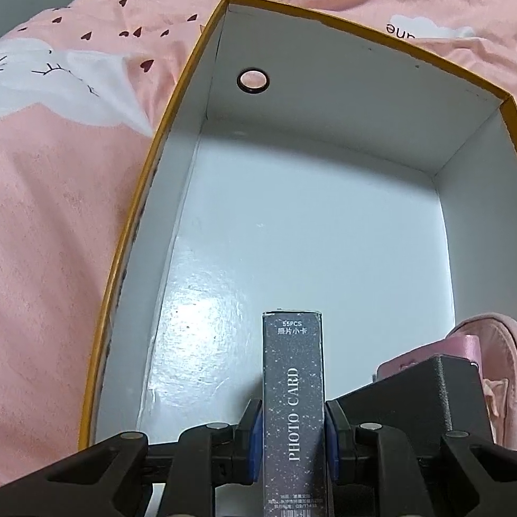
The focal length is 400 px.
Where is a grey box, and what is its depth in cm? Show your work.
Location: (295, 441)
Edges: (264, 416), (323, 414)
Size in the image = √((323 − 264)² + (416 − 414)²) = 59 px
True size ≈ 2.0 cm
Distance = focal length × true size ÷ size in the image = 400 × 2.0 ÷ 59 = 13.6 cm
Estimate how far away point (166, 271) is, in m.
0.226
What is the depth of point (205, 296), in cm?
23.0
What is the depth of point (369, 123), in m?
0.290
